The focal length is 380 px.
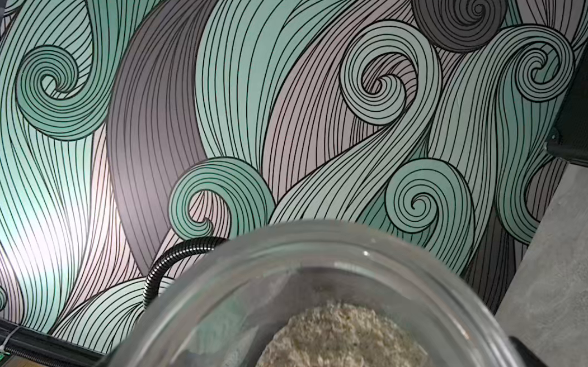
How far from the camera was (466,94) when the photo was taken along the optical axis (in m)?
0.62

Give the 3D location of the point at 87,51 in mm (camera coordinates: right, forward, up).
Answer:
(-341, 626, 207)

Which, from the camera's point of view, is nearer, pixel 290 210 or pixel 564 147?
pixel 564 147

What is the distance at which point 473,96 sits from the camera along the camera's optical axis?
2.034 ft

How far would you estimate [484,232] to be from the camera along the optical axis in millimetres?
680

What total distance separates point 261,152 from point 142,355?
59.1 cm

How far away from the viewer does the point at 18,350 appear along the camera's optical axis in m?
0.74

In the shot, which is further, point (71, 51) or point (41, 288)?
point (41, 288)

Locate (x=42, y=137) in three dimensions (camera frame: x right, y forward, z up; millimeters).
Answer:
(-431, 667, 77)

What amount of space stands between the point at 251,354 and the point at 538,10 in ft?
2.34

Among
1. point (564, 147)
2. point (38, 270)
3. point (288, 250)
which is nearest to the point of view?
point (288, 250)

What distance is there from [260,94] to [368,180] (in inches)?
9.25

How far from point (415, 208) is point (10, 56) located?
0.73 m

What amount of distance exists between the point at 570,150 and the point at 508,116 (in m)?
0.12

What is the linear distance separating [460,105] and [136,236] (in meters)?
0.61

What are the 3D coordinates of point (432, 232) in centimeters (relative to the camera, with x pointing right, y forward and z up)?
(25.4, 68.3, -8.0)

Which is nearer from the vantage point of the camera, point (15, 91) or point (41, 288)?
point (15, 91)

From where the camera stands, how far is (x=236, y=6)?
23.52 inches

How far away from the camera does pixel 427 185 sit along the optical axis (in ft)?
2.17

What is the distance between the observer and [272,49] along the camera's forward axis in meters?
0.61

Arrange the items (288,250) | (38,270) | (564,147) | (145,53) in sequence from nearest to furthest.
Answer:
(288,250)
(564,147)
(145,53)
(38,270)

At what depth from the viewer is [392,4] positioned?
587mm

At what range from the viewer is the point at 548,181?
65.2cm
